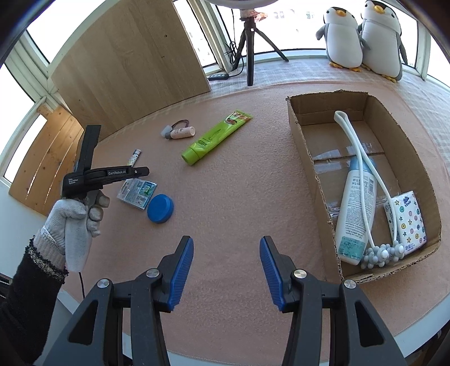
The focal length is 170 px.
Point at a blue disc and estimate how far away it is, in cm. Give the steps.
Pixel: (160, 209)
Opposite edges: (154, 222), (166, 195)
Size in pixels = sqrt((166 - 154)^2 + (222 - 195)^2) = 30 px
Physical size ≈ 4.8 cm
Depth = focal length * physical size / size in pixels = 170 * 4.8 / 30 = 27.2 cm
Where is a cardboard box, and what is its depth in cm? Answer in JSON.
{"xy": [324, 146], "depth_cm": 23.4}
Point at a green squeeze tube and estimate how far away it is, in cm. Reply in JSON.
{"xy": [225, 127], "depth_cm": 30.9}
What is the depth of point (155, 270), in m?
0.077
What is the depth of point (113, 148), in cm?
47.3
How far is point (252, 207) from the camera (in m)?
0.236
